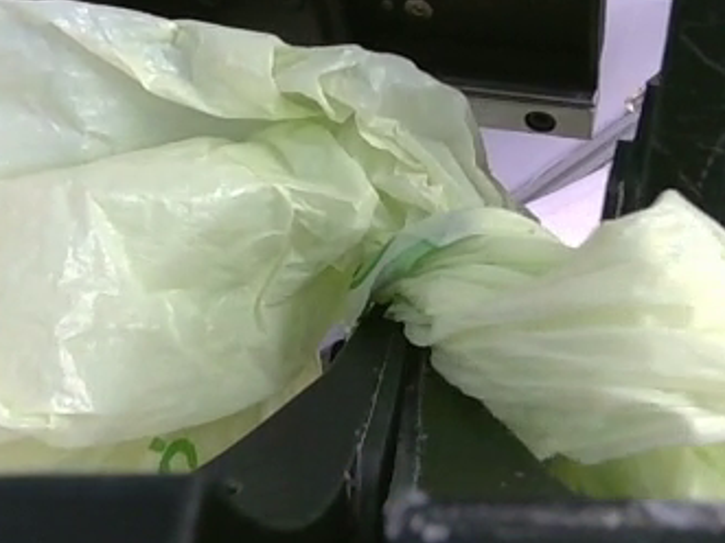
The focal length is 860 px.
How far back from pixel (349,443) is pixel (235,125) along the optical axis?
[A] 0.027 meters
[B] 0.013 meters
=> [A] 0.027 meters
the depth at pixel (447,185)?
[A] 0.068 meters
[B] 0.206 meters
[C] 0.118 meters
=> [C] 0.118 meters
How much is the distance from pixel (349,443) to pixel (204,294)?
[A] 0.029 meters
[B] 0.016 meters
[C] 0.004 meters
[D] 0.008 meters
=> [A] 0.029 meters
